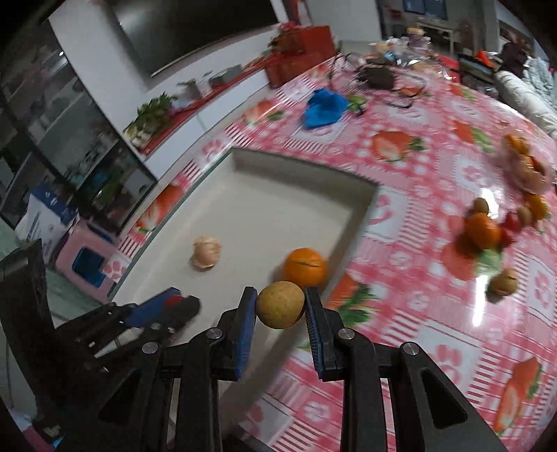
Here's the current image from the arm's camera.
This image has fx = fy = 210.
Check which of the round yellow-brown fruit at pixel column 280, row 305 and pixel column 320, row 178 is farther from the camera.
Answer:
Pixel column 320, row 178 lies farther out.
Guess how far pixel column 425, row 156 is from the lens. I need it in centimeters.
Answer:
Roughly 22.5 centimeters from the viewpoint.
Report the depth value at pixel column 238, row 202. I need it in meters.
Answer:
Pixel column 238, row 202 sits about 0.263 meters away.
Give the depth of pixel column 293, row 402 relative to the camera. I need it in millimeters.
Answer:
135 millimeters from the camera.
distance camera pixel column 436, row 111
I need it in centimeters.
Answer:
27.2 centimeters, roughly.
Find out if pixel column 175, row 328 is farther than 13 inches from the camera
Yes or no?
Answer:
no
